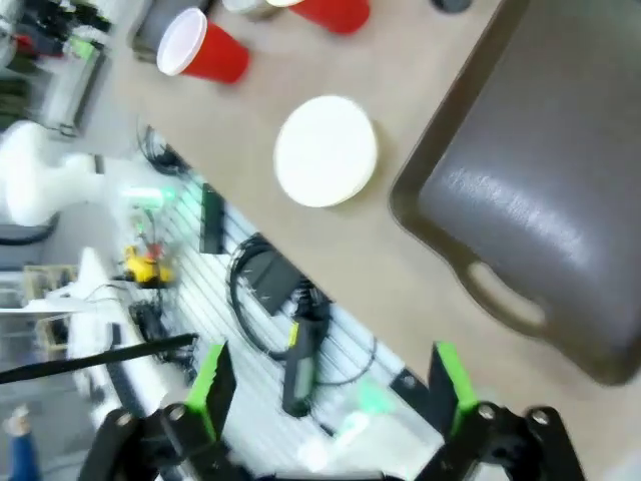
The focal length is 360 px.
> Give me the depth of point (98, 126). No need to be exact. Reply in plain English.
The estimated depth of point (98, 126) from the camera is 110 in.
> Give me the depth of point (211, 274). No need to be exact. Reply in plain English.
The estimated depth of point (211, 274) from the camera is 29 in.
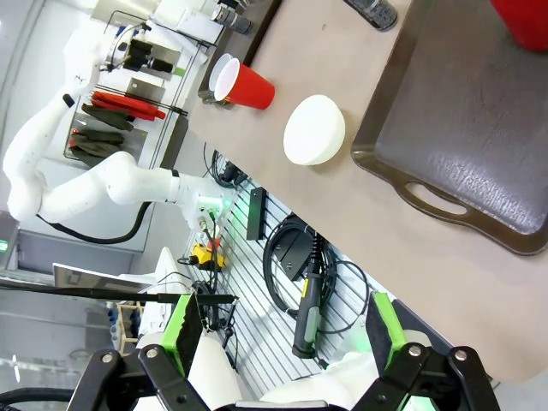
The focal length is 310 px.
> Give me the depth of point (92, 48). No need to be exact. Reply in plain English.
The estimated depth of point (92, 48) from the camera is 25 in.
> Give me the depth of point (252, 169). No need to be exact. Reply in plain English.
The estimated depth of point (252, 169) from the camera is 26 in.
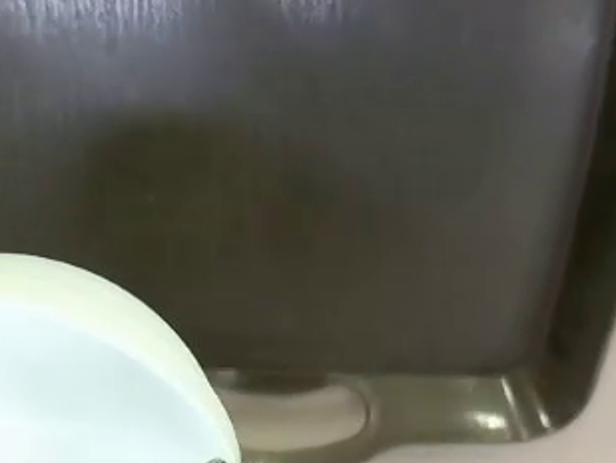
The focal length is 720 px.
> Give me the depth of point (122, 64). No need to be exact. Reply in plain English.
The estimated depth of point (122, 64) from the camera is 10 in.
> Give me the depth of point (395, 50). No need to be exact. Reply in plain English.
The estimated depth of point (395, 50) from the camera is 11 in.
